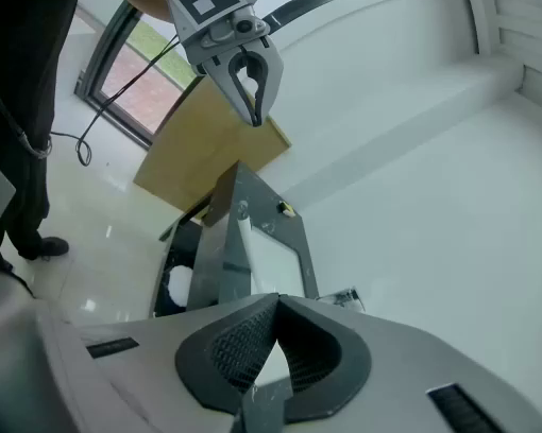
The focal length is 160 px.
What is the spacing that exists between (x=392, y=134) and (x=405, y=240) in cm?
54.4

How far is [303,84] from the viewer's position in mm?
782

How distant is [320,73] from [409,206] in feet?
2.936

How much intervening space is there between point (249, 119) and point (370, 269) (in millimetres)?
736

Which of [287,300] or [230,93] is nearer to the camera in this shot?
[287,300]

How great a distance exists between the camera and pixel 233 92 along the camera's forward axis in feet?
0.538

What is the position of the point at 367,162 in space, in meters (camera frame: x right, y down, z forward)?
(0.534, -0.298, 0.779)

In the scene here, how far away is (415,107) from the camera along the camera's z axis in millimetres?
596

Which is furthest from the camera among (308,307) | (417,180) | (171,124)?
(171,124)

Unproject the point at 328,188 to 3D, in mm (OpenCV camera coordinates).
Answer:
(345, -168, 913)

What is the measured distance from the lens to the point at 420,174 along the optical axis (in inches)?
24.96

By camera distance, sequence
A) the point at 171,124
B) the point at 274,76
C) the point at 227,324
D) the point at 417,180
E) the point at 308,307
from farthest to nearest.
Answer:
the point at 171,124 → the point at 417,180 → the point at 274,76 → the point at 308,307 → the point at 227,324

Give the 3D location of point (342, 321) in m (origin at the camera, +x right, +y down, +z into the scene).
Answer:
(0.036, 0.054, 0.070)

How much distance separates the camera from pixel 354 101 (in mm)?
842

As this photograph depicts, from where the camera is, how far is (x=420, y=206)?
0.586 m

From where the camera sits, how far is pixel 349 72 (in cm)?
70.5

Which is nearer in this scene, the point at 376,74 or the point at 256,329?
the point at 256,329

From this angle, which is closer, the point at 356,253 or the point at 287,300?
the point at 287,300

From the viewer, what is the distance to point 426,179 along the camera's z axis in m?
0.603

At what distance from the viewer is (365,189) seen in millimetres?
809

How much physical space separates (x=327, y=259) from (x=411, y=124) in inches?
33.45

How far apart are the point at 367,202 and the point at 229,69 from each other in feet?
2.781

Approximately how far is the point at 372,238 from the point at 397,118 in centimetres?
67.9
